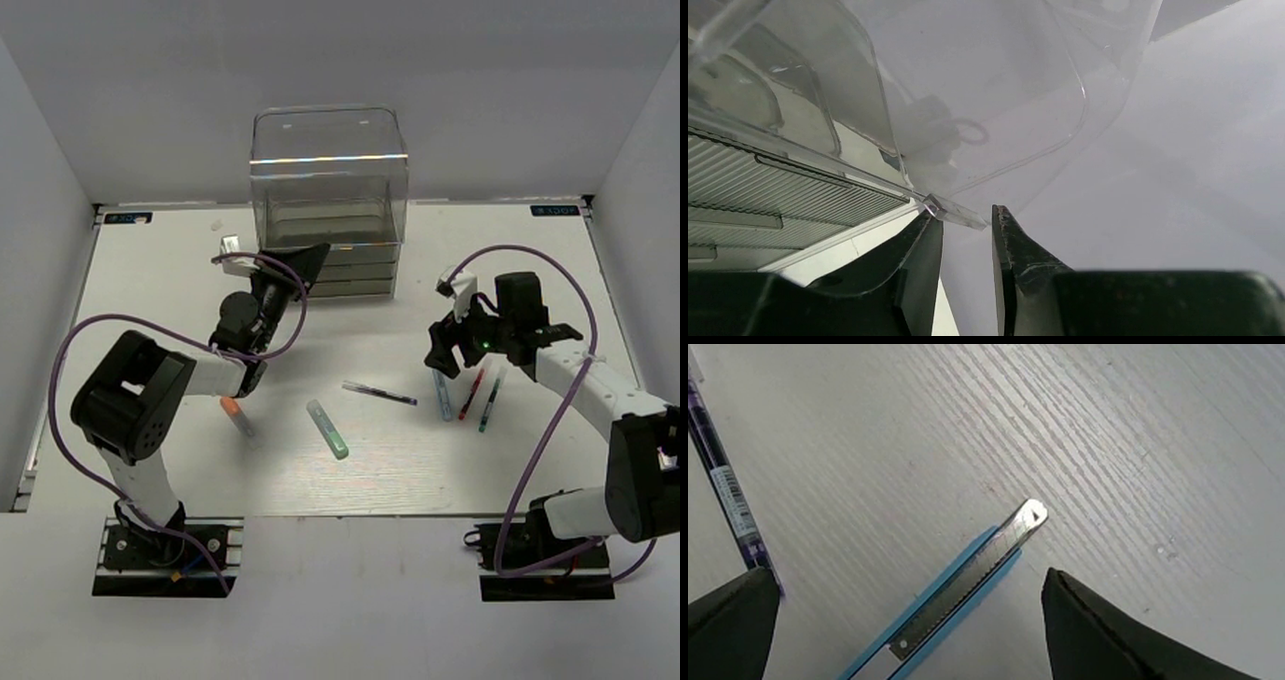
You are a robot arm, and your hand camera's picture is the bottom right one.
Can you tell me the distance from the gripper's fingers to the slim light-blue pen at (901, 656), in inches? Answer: 3.5
